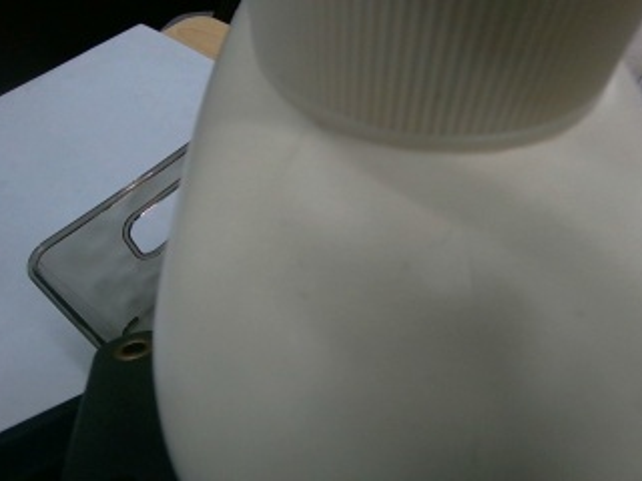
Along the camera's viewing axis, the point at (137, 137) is thirty-two centimetres out.
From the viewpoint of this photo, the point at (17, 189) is twenty-nine centimetres away.
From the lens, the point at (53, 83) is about thirty-six centimetres away.
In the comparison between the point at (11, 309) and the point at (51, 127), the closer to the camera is the point at (11, 309).
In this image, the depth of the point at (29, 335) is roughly twenty-three centimetres.
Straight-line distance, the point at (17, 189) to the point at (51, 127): six centimetres.
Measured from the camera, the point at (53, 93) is thirty-five centimetres away.
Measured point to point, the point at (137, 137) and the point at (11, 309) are fourteen centimetres apart.
